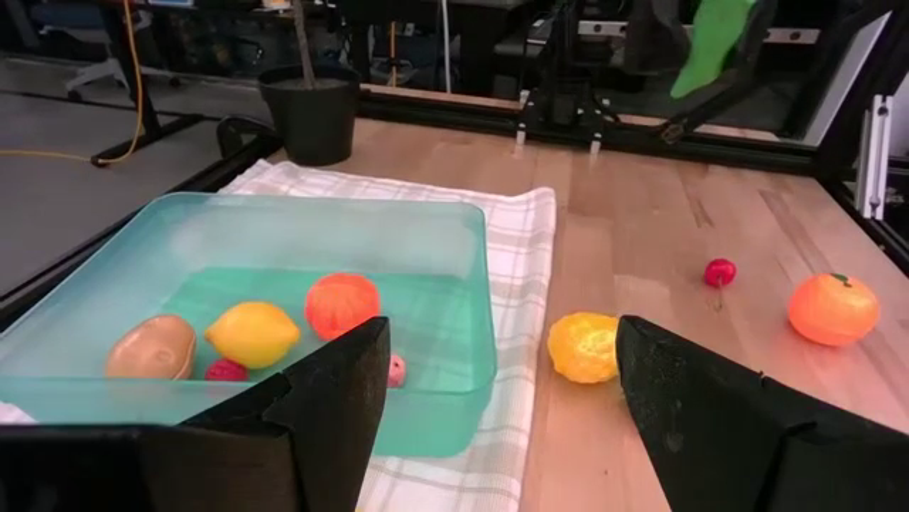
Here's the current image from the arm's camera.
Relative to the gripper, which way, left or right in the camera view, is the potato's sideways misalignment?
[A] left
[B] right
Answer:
A
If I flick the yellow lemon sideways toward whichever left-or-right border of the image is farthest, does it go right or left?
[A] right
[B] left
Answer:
A
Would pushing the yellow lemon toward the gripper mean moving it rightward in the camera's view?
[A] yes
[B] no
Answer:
A
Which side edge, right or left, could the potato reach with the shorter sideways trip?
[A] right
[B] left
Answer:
B
